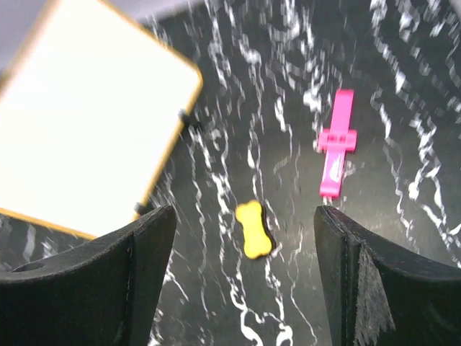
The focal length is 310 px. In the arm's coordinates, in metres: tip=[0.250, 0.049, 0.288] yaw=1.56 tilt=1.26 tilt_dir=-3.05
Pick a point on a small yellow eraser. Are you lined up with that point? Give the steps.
Small yellow eraser: at (248, 212)
Spot straight below the gripper: (315, 263)
Gap right in the picture ≈ -0.080 m
Gap up in the picture ≈ 0.067 m
Picture right, in the arm's axes = (cos(yaw), sin(yaw)) = (cos(1.56), sin(1.56)) = (0.011, 1.000)
Picture up, in the arm's axes = (-sin(yaw), cos(yaw)) = (-1.000, 0.011)
Move = gap right × picture right + gap up × picture up = -0.080 × (0.011, 1.000) + 0.067 × (-1.000, 0.011) = (-0.068, -0.079) m
New position = tip + move = (0.250, 0.049) + (-0.068, -0.079) = (0.182, -0.030) m
Length of the move = √((-0.068)² + (-0.079)²) = 0.104 m
Lined up (within 0.02 m)? 0.104 ≥ 0.02, so no
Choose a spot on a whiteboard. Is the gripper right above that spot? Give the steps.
Whiteboard: at (62, 155)
Spot straight below the gripper: (315, 263)
Gap right in the picture ≈ -0.295 m
Gap up in the picture ≈ 0.132 m
Picture right, in the arm's axes = (cos(yaw), sin(yaw)) = (cos(1.56), sin(1.56)) = (0.011, 1.000)
Picture up, in the arm's axes = (-sin(yaw), cos(yaw)) = (-1.000, 0.011)
Move = gap right × picture right + gap up × picture up = -0.295 × (0.011, 1.000) + 0.132 × (-1.000, 0.011) = (-0.135, -0.294) m
New position = tip + move = (0.250, 0.049) + (-0.135, -0.294) = (0.115, -0.245) m
Length of the move = √((-0.135)² + (-0.294)²) = 0.324 m
Lined up (within 0.02 m)? 0.324 ≥ 0.02, so no
